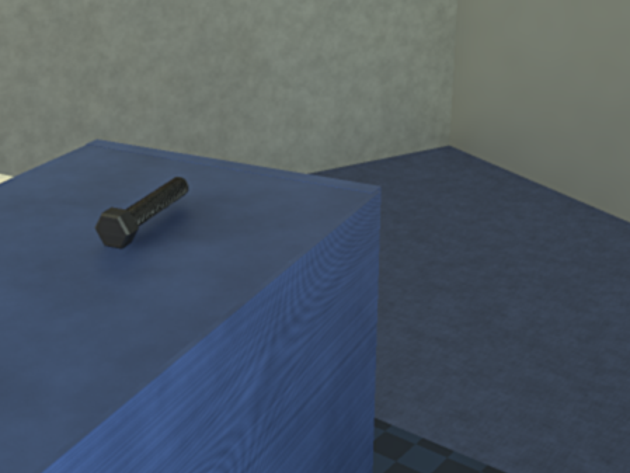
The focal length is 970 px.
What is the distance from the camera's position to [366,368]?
817 mm

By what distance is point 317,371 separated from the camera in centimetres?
72.0

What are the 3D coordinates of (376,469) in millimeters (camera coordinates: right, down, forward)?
(58, 220, 930)

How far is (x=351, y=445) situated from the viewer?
816mm

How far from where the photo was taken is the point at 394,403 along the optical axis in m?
2.545

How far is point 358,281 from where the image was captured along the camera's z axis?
0.763 m

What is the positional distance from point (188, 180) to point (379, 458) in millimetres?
343

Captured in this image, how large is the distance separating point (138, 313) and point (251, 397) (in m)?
0.098

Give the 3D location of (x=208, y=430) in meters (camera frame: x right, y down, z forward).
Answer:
(-0.064, 0.115, 0.580)

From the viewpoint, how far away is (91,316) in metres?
0.577

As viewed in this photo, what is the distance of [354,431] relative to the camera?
0.816m

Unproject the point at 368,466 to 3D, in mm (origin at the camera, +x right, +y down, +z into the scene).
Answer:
(47, 202, 866)

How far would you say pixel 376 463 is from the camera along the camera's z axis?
0.938 m

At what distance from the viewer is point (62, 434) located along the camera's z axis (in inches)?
18.40
